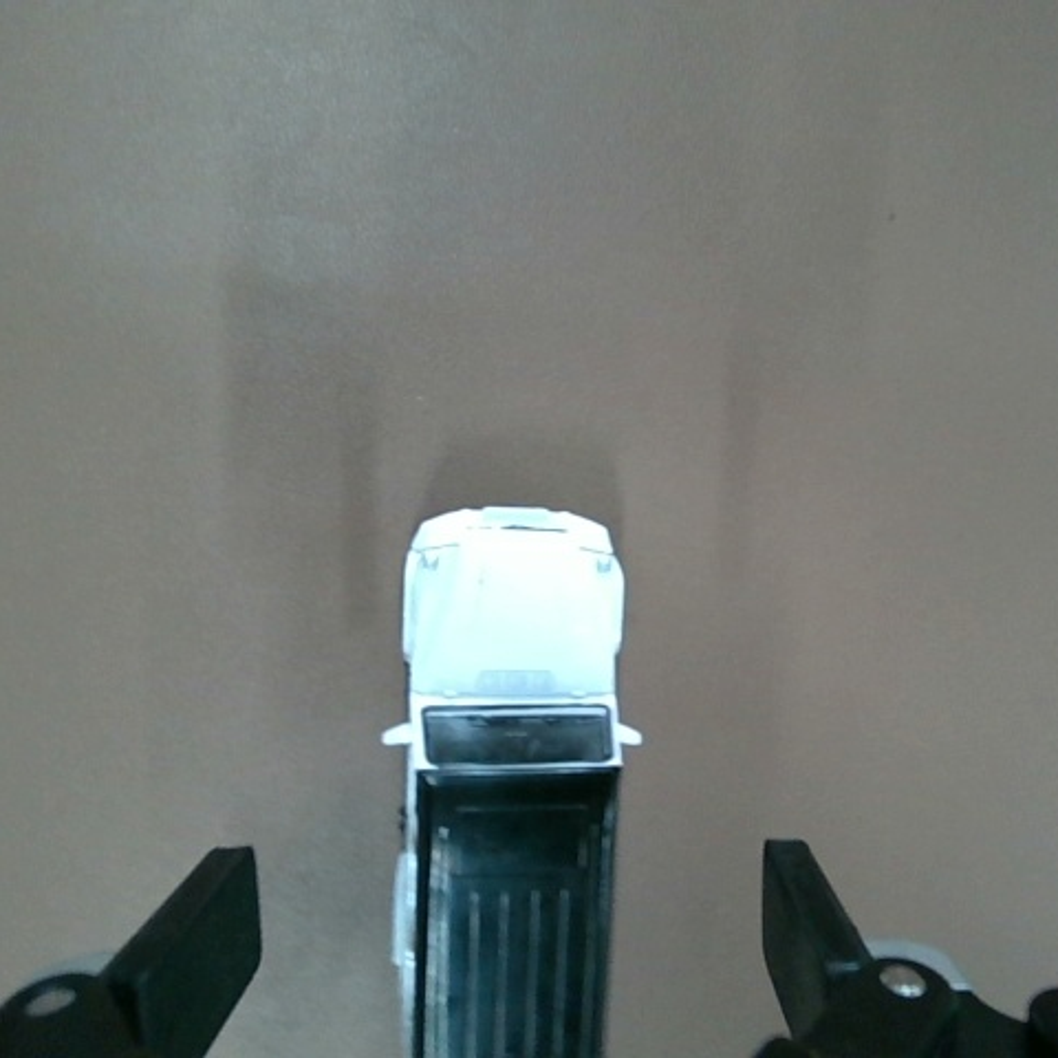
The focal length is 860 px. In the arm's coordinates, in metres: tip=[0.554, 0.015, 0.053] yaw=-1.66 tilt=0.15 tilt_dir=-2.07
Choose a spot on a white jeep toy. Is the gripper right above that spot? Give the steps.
White jeep toy: pixel (512, 752)
Going straight down, the gripper lands at: (511, 835)
Offset right in the picture ≈ 0.002 m
Offset up in the picture ≈ 0.016 m
Picture right, in the arm's axes = (cos(yaw), sin(yaw)) = (cos(-1.66), sin(-1.66)) = (-0.089, -0.996)
Picture up, in the arm's axes = (-sin(yaw), cos(yaw)) = (0.996, -0.089)
Move = offset right · picture right + offset up · picture up = 0.002 · (-0.089, -0.996) + 0.016 · (0.996, -0.089) = (0.016, -0.003) m
New position = tip + move = (0.554, 0.015) + (0.016, -0.003) = (0.570, 0.012) m
Distance to move = √(0.016² + (-0.003)²) = 0.016 m
Lined up (within 0.02 m)? 0.016 < 0.02, so yes
